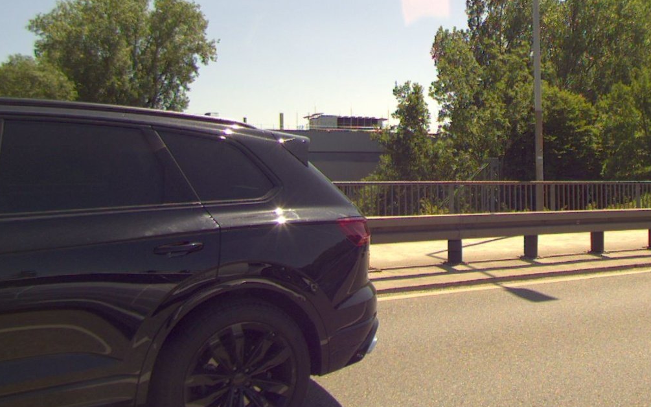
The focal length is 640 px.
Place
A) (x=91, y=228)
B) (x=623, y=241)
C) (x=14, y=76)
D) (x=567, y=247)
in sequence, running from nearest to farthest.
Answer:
(x=91, y=228) → (x=567, y=247) → (x=623, y=241) → (x=14, y=76)

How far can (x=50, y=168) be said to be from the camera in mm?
3073

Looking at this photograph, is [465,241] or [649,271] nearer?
[649,271]

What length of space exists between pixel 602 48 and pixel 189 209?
68.3 metres

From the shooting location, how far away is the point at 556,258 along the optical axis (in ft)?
28.3

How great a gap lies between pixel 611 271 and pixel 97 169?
22.6 ft

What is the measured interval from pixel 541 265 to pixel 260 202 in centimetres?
579

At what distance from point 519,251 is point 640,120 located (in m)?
39.6

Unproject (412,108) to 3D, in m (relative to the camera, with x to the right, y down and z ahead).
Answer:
(6.08, -6.28, 43.24)

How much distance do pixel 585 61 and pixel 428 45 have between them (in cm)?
1838

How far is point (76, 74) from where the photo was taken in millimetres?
83358

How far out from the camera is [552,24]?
5992cm

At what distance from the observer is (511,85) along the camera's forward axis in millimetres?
47442

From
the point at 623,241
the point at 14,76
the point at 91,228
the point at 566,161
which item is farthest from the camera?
the point at 14,76

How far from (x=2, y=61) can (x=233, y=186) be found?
8302 centimetres

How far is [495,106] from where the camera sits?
40.6 metres

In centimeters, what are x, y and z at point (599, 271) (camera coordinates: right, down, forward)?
(354, 86, 796)

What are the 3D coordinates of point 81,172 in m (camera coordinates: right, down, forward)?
(-1.09, -0.14, 3.06)

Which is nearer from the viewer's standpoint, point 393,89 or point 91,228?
point 91,228

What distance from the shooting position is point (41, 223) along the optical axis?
294 cm

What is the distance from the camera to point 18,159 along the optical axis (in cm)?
338

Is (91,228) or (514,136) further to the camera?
(514,136)

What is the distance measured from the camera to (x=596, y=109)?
46.8m
